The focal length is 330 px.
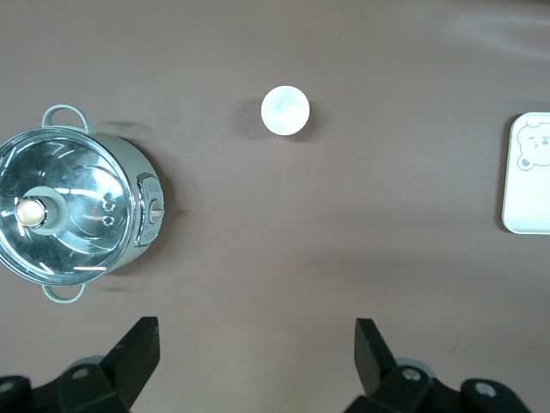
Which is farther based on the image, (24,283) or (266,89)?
(24,283)

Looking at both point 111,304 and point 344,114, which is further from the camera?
point 111,304

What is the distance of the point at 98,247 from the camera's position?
557 millimetres

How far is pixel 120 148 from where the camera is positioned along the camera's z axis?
534mm

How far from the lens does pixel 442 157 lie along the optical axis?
61.5 cm

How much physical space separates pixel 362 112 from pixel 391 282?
32.7cm

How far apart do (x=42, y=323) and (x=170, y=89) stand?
20.71 inches

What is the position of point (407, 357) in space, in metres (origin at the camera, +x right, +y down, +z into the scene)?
(0.258, 0.292, 0.656)

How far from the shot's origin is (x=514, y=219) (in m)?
0.62

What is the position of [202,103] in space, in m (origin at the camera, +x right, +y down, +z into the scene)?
(-0.139, -0.196, 0.612)

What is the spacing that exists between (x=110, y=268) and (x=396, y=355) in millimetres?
553

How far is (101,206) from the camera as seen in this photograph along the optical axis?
22.38 inches

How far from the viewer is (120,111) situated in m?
0.61

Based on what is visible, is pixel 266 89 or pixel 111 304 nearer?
pixel 266 89

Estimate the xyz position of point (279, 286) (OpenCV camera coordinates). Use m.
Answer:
(0.004, 0.147, 0.645)

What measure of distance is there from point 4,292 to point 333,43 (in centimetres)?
79.3

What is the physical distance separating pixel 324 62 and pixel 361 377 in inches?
22.60

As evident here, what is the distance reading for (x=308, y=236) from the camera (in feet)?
2.08

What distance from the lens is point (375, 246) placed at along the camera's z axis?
63.4 centimetres

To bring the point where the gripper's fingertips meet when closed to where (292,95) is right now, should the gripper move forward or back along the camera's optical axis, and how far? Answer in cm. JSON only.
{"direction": "forward", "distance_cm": 37.9}

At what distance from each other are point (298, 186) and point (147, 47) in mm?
374

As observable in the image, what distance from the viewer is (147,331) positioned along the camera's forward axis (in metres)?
0.14

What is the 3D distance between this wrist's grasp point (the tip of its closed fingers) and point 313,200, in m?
0.48

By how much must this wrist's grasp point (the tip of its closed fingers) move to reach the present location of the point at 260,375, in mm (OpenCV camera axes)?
(-24, 269, 501)

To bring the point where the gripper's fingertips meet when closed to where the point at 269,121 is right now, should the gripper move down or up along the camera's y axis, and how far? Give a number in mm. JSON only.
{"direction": "up", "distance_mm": 208}
